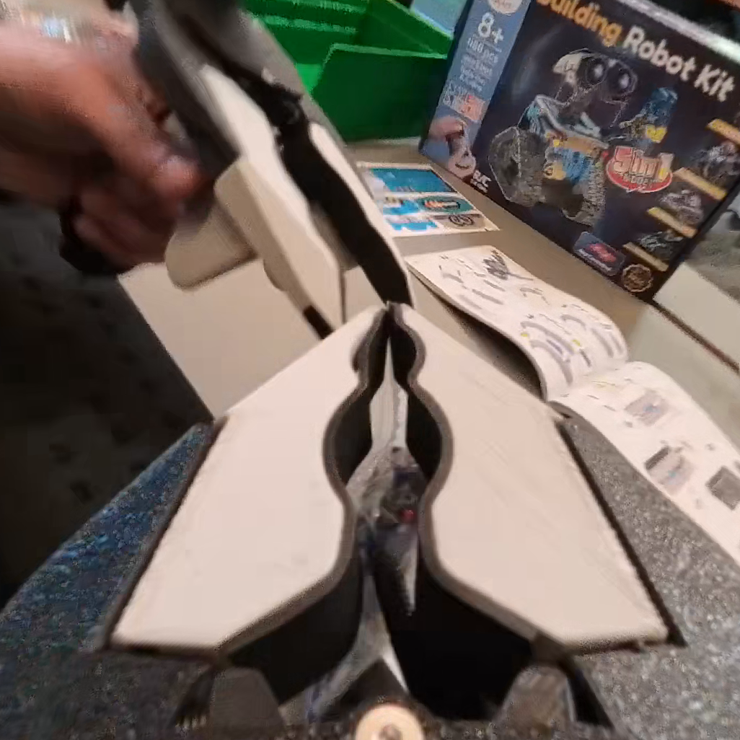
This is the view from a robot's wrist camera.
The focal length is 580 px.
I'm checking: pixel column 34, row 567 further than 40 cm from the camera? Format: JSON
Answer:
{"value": false}
